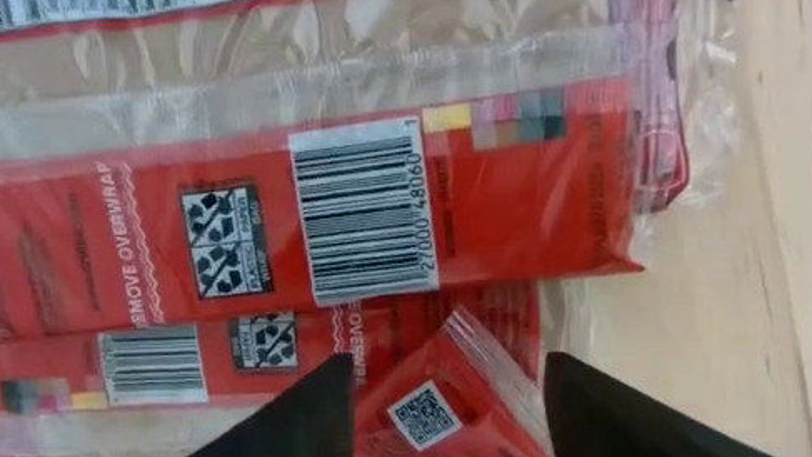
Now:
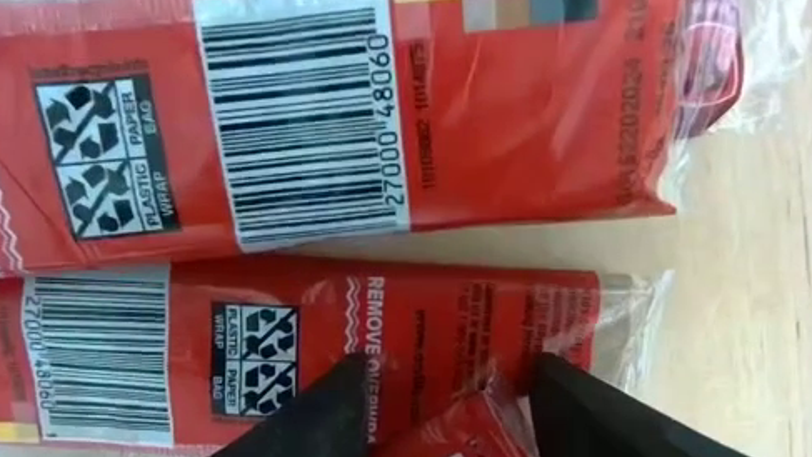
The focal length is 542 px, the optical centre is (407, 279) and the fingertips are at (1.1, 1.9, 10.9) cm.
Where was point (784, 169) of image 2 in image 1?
[737, 233]
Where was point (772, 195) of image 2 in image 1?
[730, 253]
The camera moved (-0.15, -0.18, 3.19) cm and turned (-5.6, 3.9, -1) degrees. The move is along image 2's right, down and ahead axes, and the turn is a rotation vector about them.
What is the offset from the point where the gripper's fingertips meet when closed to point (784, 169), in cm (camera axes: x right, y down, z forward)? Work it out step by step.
In image 1: (737, 233)
Lens distortion: small
Without the rotation = (737, 233) rotated by (5.6, -3.9, 1) degrees = (693, 187)
Parallax in x = 693 - 784 = -91 px
Pixels from centre = 693 - 407 = 286 px
Depth = (focal length * move right - pixels from centre * move ahead) / parallax = (542 * (-0.15) - 286 * 3.19) / (-91) = (-81.3 - 912.34) / (-91) = -993.64 / (-91) = 10.9 cm
Right of the camera = (x - centre x) * depth / focal length = (784 - 407) * 10.9 / 542 = 7.6 cm
Down from the camera = (y - centre y) * depth / focal length = (169 - 279) * 10.9 / 542 = -2.2 cm
From the fingertips = (right, down, depth) - fingertips = (7.6, -2.2, 10.9) - (1.1, 1.9, 10.9) = (6.5, -4.1, 0.0) cm
Between the fingers? no
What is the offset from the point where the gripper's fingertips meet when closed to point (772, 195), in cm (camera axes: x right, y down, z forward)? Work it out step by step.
In image 1: (730, 253)
Lens distortion: small
Without the rotation = (730, 253) rotated by (5.6, -3.9, 1) degrees = (685, 207)
Parallax in x = 685 - 772 = -87 px
Pixels from centre = 685 - 407 = 278 px
Depth = (focal length * move right - pixels from centre * move ahead) / parallax = (542 * (-0.15) - 278 * 3.19) / (-87) = (-81.3 - 886.82) / (-87) = -968.12 / (-87) = 11.1 cm
Right of the camera = (x - centre x) * depth / focal length = (772 - 407) * 11.1 / 542 = 7.5 cm
Down from the camera = (y - centre y) * depth / focal length = (195 - 279) * 11.1 / 542 = -1.7 cm
From the fingertips = (right, down, depth) - fingertips = (7.5, -1.7, 11.1) - (1.1, 1.9, 10.9) = (6.4, -3.6, 0.2) cm
Between the fingers? no
